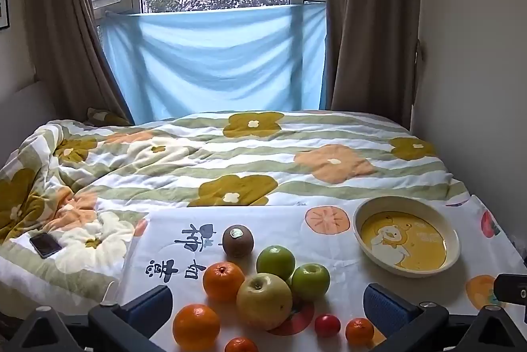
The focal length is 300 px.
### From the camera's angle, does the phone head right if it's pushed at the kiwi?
Yes

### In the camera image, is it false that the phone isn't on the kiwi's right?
No

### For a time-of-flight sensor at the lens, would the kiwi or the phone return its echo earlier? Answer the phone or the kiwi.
The kiwi

